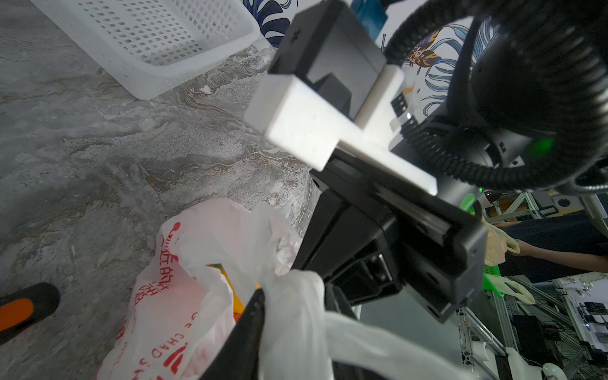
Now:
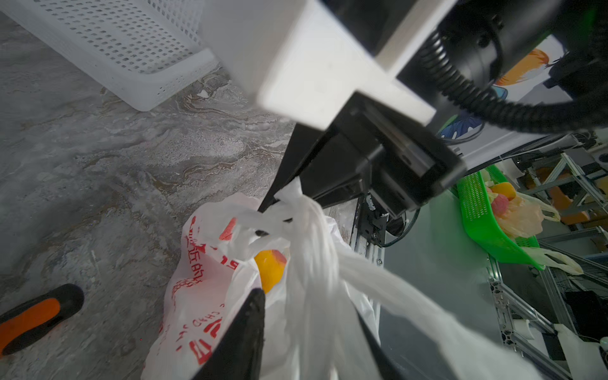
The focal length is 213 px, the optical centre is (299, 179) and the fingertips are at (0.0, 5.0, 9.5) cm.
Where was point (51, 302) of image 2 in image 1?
[22, 303]
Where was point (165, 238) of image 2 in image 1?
[153, 239]
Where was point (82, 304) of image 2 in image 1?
[57, 306]
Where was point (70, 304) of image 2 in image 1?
[45, 306]
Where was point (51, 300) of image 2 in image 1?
[23, 301]
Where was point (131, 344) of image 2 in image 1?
[107, 352]
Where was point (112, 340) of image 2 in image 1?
[86, 347]
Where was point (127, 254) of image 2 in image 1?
[111, 253]
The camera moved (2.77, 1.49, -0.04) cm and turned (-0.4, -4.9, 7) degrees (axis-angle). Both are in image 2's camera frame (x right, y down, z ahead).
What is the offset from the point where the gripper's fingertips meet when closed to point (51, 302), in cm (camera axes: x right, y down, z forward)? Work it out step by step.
Match in image 1: (22, 303)
Lens distortion: small
Corrected for the turn = (22, 303) rotated by (0.4, 4.9, -7) degrees = (82, 318)
Shift in x = 82 - 51 = 31 px
Pixels from centre = 82 - 299 = -217 px
Depth = (focal length * move right - pixels from centre * move ahead) / shift = (213 * 2.77 - (-217) * (-0.04)) / 31 = (590.01 - 8.68) / 31 = 581.33 / 31 = 18.8 cm
Right of the camera ~ -21.9 cm
Down from the camera ~ 10.3 cm
From the fingertips = (right, down, depth) - fingertips = (-21.9, 10.3, 18.8) - (0.0, 5.0, 9.5) = (-21.9, 5.3, 9.3) cm
Between the fingers? no
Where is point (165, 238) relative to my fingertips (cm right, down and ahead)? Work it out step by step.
Match in image 1: (153, 239)
Lens distortion: small
Corrected for the turn = (153, 239) rotated by (0.4, 4.9, -7) degrees = (186, 250)
Shift in x = 186 - 165 = 21 px
Pixels from centre = 186 - 299 = -113 px
Depth = (focal length * move right - pixels from centre * move ahead) / shift = (213 * 2.77 - (-113) * (-0.04)) / 21 = (590.01 - 4.52) / 21 = 585.49 / 21 = 27.9 cm
Right of the camera ~ -17.6 cm
Down from the camera ~ 7.3 cm
From the fingertips = (right, down, depth) - fingertips = (-17.6, 7.3, 27.9) - (0.0, 5.0, 9.5) = (-17.6, 2.3, 18.4) cm
Between the fingers? no
